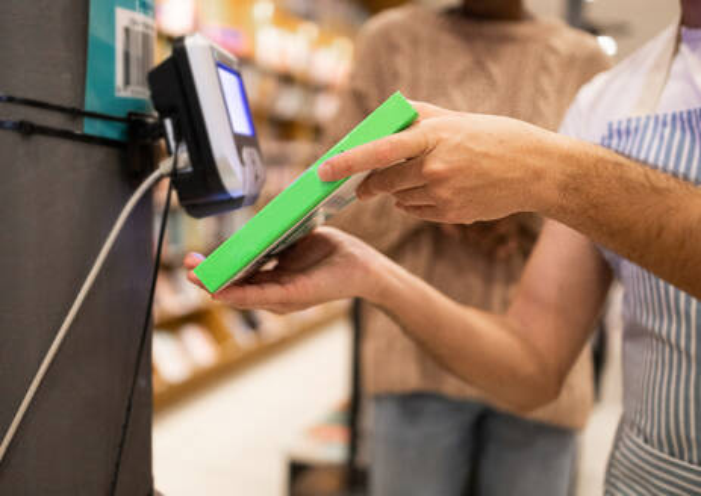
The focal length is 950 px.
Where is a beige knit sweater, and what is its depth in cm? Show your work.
Position in the image: (482, 248)
Endpoints: (448, 393), (467, 18)
Span in the image = sqrt((467 - 448)**2 + (393 - 18)**2) = 375 px
Real span ~ 60.0 cm
Distance from the camera = focal length * real span / span in the image = 950 * 60.0 / 375 = 152.0 cm
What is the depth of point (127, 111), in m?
1.075
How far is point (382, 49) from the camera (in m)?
1.515
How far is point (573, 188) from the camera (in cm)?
98.6
